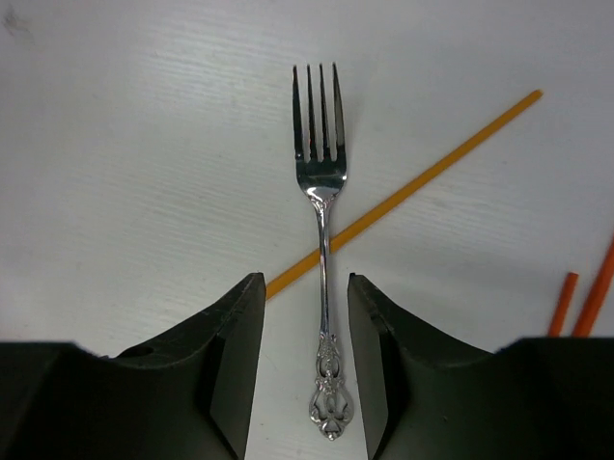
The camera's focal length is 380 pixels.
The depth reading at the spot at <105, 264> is 8.5 in.
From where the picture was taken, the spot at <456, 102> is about 7.6 in away.
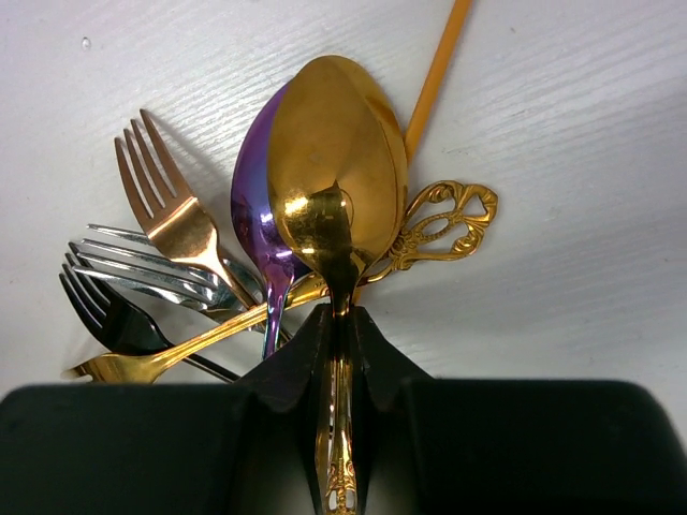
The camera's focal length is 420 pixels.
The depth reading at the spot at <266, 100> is 5.7 in.
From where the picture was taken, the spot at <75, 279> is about 6.4 in away.
